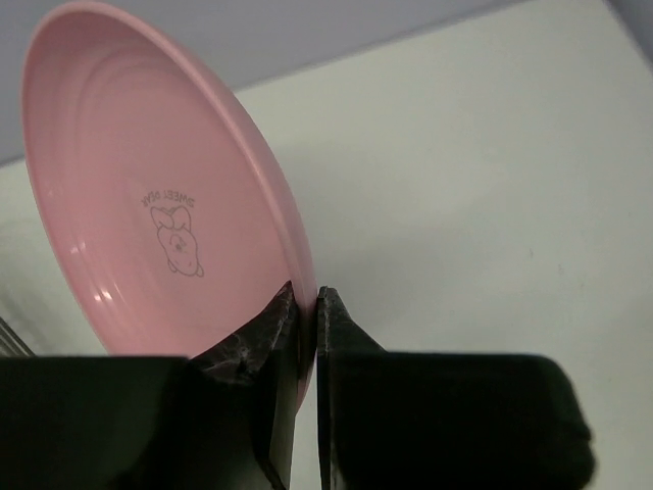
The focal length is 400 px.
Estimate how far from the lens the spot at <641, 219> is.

44.9 cm

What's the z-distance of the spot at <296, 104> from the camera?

43.3 cm

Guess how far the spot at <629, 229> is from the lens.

44.5 cm

